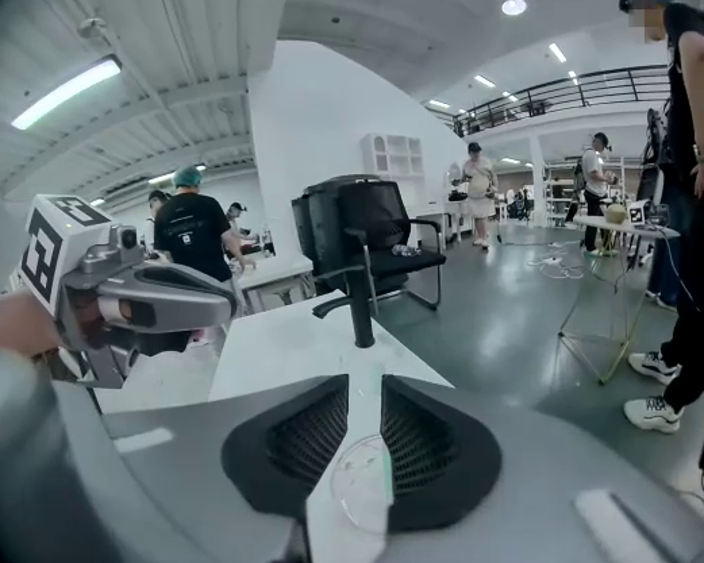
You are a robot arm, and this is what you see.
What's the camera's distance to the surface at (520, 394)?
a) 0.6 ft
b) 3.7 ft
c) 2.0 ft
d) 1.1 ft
c)
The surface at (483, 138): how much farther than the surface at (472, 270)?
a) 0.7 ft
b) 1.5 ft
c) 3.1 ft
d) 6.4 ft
d)
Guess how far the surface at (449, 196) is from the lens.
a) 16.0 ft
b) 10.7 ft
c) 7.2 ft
b)
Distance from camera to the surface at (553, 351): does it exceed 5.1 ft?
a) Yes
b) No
b)
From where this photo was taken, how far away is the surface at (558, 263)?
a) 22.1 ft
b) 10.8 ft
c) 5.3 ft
c)
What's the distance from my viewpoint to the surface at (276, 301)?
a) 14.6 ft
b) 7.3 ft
b)
